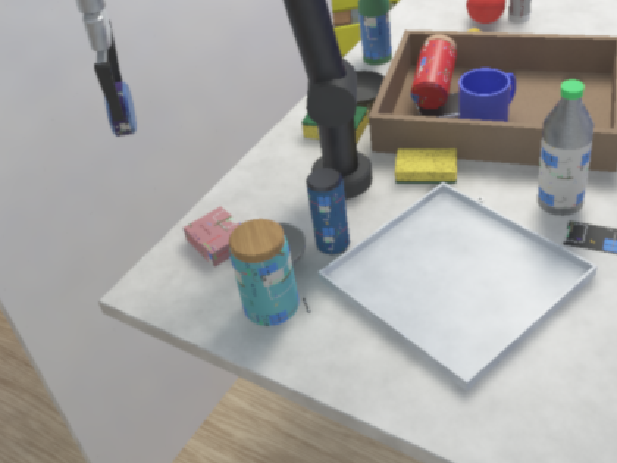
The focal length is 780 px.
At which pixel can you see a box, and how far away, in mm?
(212, 235), 1220 mm

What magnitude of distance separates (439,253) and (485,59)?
1.706 feet

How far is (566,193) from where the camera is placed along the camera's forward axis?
1.168 m

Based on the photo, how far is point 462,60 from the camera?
1.524m

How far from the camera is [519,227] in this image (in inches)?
46.11

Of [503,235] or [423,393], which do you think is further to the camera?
[503,235]

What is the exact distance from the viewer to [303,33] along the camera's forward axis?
3.621ft

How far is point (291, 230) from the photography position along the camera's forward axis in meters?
1.216

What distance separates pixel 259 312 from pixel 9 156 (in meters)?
0.558

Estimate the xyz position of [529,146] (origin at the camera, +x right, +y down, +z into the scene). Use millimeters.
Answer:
(358, -138, 1270)

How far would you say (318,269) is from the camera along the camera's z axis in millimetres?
1178

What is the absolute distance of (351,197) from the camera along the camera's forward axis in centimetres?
128.2

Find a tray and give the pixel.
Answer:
(457, 281)

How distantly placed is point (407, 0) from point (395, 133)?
577 mm

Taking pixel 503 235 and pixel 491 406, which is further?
pixel 503 235

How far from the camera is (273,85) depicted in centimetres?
195.9

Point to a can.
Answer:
[127, 110]

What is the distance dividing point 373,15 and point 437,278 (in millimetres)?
619

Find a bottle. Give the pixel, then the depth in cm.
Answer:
[564, 153], 112.0 cm

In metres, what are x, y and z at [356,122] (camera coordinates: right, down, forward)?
(0.085, -0.193, 1.385)
